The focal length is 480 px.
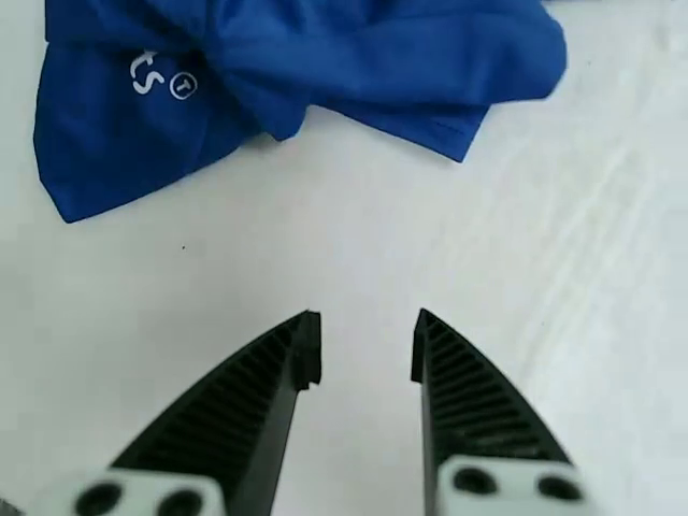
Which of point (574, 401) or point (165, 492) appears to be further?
point (574, 401)

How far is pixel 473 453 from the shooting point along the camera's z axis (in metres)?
0.083

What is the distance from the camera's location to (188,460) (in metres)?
0.083

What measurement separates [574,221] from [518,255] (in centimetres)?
2.6

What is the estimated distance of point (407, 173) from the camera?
21.2cm

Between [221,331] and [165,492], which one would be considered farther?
[221,331]

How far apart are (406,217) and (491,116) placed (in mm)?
55

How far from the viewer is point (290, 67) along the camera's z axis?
180 millimetres

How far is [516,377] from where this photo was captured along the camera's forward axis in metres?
0.209

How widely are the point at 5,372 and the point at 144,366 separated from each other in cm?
8.1

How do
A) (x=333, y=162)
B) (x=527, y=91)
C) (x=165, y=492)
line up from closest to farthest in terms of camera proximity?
(x=165, y=492)
(x=527, y=91)
(x=333, y=162)

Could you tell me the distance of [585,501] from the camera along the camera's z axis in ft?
0.236

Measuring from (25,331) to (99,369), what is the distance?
0.150ft

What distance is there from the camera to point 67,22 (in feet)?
0.640

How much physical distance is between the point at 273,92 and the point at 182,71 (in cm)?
4.4

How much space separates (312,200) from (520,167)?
91 millimetres

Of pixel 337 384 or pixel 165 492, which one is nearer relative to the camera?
pixel 165 492

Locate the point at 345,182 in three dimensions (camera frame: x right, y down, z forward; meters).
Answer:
(0.001, -0.034, 0.217)

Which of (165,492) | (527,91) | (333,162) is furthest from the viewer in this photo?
(333,162)

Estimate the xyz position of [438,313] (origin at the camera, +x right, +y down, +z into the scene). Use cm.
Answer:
(4.1, 2.4, 21.3)

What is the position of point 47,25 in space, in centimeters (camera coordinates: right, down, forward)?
(-12.3, -9.7, 20.1)

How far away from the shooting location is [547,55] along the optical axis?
17.6 centimetres

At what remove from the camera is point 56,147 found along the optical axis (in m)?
0.226
